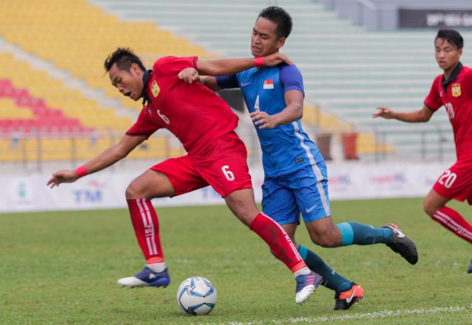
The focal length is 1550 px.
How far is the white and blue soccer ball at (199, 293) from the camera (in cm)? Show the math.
Endpoints: (176, 295), (217, 295)
True size: about 29.6 cm
Apparent size = 217 - 176 = 41 px
Distance = focal length * true size / apparent size = 1550 * 29.6 / 41 = 1119.0 cm
